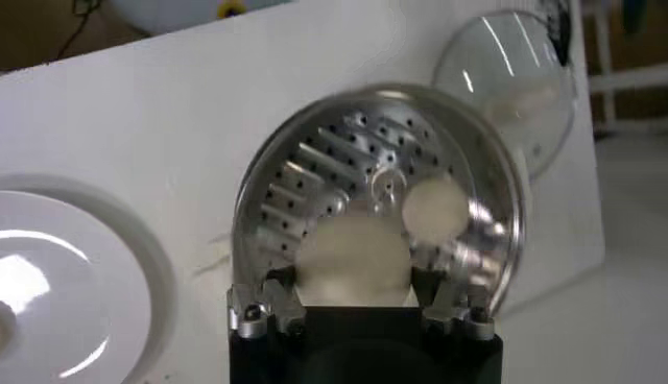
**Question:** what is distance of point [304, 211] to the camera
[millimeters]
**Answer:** Approximately 368 millimeters.

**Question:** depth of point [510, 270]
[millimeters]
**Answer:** Roughly 358 millimeters from the viewpoint.

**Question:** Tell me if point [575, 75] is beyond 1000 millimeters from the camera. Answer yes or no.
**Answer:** no

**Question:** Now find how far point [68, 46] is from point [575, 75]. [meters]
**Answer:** ~1.268 meters

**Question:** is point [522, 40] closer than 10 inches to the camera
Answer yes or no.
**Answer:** no

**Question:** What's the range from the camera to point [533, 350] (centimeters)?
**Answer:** Point [533, 350] sits about 55.2 centimeters away.

